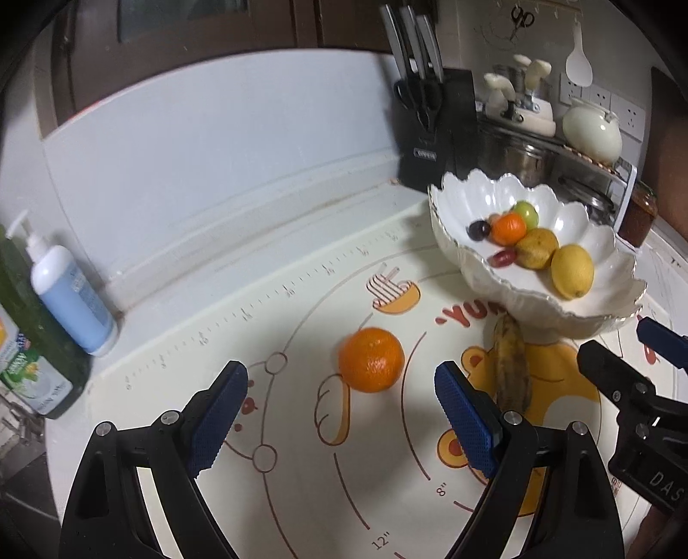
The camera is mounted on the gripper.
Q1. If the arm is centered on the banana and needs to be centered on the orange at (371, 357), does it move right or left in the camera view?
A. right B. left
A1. B

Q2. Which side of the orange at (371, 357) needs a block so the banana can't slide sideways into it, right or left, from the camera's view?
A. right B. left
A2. A

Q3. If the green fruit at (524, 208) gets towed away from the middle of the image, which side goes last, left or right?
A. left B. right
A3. A

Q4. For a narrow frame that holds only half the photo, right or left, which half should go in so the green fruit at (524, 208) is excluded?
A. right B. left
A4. B

